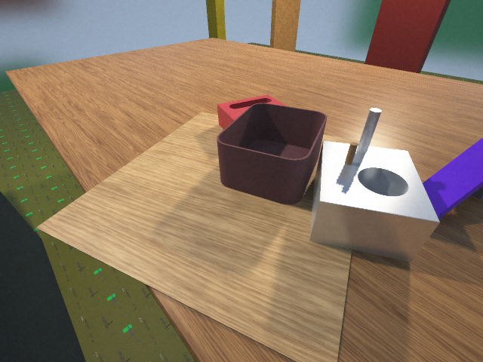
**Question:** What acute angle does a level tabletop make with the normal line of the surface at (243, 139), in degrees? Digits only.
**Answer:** 0

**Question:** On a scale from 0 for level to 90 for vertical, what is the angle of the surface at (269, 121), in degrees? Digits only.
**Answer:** 90

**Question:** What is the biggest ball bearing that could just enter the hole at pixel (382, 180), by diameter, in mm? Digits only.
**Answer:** 52

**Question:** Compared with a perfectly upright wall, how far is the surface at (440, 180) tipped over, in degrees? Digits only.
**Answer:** 63

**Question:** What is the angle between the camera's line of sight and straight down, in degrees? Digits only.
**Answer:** 51

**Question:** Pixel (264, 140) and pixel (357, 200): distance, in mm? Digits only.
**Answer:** 258

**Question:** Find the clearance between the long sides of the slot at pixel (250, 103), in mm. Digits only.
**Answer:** 27

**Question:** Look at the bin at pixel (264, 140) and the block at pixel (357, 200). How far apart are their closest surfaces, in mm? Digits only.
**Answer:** 6

